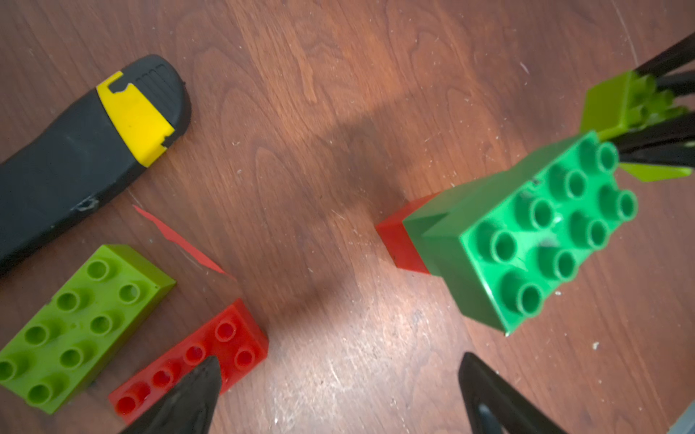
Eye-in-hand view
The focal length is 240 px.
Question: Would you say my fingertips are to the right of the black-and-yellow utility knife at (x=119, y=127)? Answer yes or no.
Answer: yes

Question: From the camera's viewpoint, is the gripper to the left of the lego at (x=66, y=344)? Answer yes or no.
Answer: no

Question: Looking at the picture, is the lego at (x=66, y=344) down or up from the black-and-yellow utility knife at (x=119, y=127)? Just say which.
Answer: down

